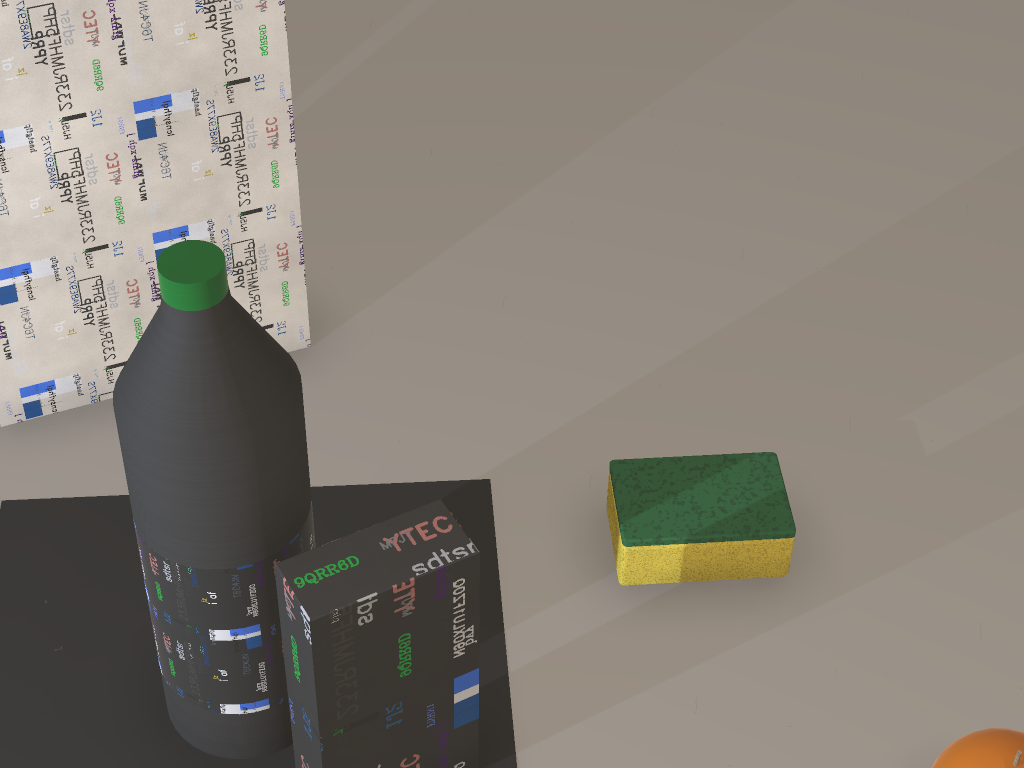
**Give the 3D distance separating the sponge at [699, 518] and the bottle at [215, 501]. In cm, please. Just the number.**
32.8

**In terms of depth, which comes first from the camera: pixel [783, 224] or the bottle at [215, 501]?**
bottle at [215, 501]

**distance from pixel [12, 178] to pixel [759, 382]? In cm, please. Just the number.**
48.6

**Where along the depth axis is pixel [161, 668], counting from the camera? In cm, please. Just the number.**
101.1

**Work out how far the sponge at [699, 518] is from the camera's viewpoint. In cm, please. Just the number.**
110.2

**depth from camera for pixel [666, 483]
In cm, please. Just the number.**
112.2

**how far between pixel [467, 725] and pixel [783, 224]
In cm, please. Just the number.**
52.0

